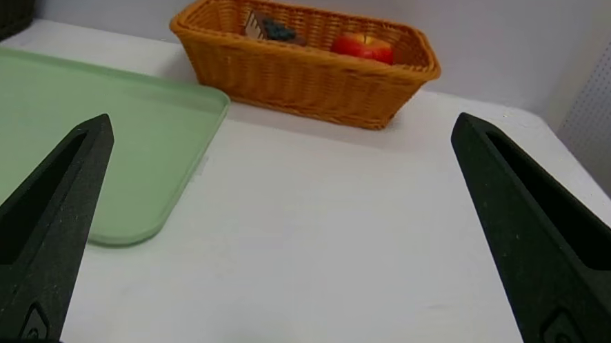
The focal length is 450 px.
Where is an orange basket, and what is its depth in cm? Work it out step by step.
Location: (307, 76)
Edge pixels: (176, 36), (425, 84)
Size in the image = √((425 - 176)² + (84 - 36)²) = 254 px
Real size ≈ 26.0 cm
Depth = focal length × real size / size in the image = 450 × 26.0 / 254 = 46.1 cm
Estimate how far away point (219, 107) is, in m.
0.506
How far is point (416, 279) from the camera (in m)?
0.317
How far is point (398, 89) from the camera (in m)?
0.459
